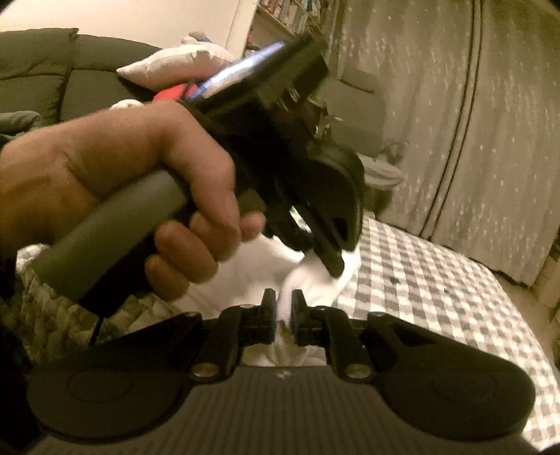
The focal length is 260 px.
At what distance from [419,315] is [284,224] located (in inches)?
7.10

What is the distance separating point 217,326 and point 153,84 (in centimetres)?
77.7

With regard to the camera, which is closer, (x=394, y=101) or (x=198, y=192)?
(x=198, y=192)

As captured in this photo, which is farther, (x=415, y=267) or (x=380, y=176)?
(x=380, y=176)

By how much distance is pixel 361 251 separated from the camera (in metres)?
0.366

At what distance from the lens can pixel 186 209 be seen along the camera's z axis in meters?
0.110

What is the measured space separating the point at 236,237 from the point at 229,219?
0.013 meters

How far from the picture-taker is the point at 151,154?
9.7 cm

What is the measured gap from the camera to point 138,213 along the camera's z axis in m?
0.094

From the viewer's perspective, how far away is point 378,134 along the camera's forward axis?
1692 mm

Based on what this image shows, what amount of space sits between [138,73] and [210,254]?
76.1 centimetres

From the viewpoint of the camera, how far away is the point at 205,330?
0.082 metres

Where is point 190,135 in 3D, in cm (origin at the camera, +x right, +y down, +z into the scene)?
(-3.9, -4.1, 10.1)

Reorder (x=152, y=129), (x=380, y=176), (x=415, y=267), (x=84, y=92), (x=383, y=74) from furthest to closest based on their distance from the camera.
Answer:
(x=383, y=74)
(x=380, y=176)
(x=84, y=92)
(x=415, y=267)
(x=152, y=129)

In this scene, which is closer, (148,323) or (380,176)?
(148,323)

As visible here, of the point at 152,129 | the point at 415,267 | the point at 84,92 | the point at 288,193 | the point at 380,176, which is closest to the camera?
the point at 152,129

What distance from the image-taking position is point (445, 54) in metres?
1.323

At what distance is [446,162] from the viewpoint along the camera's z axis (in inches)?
61.88

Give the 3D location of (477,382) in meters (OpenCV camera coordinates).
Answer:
(0.047, 0.035, 0.040)

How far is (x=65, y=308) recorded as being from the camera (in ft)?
0.491

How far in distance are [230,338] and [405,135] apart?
2.012 m

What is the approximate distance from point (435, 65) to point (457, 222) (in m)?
1.214

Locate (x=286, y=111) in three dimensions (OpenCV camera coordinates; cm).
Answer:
(0.3, -5.6, 11.2)
